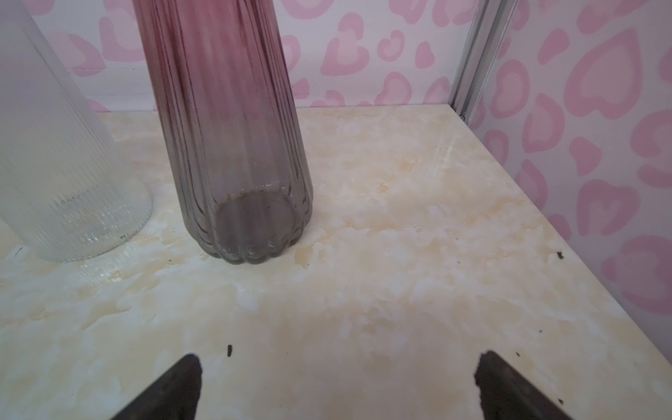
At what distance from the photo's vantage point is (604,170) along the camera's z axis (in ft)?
0.901

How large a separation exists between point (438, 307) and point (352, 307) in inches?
2.51

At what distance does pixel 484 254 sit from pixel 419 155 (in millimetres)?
138

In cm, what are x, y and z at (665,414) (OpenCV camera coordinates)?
(19.8, 11.5, 16.5)

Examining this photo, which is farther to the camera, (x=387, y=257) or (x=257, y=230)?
(x=387, y=257)

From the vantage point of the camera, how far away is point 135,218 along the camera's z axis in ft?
0.769

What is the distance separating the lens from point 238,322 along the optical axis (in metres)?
0.190

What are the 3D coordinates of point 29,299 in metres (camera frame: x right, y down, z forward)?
(-0.213, 0.058, 0.194)

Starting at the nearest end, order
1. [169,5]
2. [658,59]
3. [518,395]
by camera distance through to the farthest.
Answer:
[518,395]
[169,5]
[658,59]

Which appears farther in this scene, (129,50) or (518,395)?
(129,50)

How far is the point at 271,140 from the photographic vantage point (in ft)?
0.597

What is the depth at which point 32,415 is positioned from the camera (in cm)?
15.1

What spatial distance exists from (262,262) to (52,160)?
0.146 m

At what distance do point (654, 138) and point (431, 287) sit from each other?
0.229 meters

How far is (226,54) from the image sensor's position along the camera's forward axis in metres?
0.145

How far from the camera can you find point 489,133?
1.385 feet

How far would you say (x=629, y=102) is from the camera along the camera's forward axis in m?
0.251

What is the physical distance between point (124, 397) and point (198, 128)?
149mm

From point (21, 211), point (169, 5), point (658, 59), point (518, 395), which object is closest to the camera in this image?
point (518, 395)

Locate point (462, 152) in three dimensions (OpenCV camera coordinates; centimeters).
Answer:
(15.6, -6.6, 34.1)

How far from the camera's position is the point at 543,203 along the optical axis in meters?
0.341

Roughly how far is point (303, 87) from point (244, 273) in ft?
0.976

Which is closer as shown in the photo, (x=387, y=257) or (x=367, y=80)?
(x=387, y=257)
